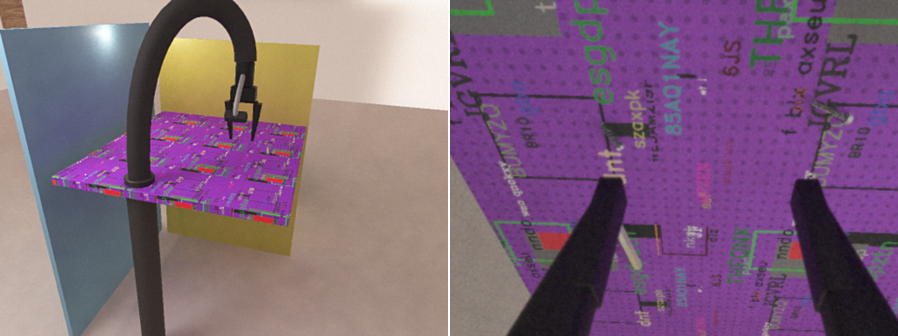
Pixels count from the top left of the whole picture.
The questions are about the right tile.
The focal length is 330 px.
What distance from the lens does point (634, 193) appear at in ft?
0.866

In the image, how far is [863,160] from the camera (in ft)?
0.727

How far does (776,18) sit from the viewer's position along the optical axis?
172 millimetres

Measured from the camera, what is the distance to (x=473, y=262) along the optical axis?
174.2cm

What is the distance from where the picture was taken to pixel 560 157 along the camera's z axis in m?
0.249

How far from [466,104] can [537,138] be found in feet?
0.150

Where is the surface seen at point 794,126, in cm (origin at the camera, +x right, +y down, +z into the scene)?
(7.8, -2.7, 21.1)

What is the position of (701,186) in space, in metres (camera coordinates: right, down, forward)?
(0.022, 0.014, 0.252)

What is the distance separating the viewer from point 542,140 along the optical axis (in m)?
0.240

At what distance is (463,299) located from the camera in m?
1.999

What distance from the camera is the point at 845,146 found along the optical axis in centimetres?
21.6

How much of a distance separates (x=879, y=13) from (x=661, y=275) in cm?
27.6
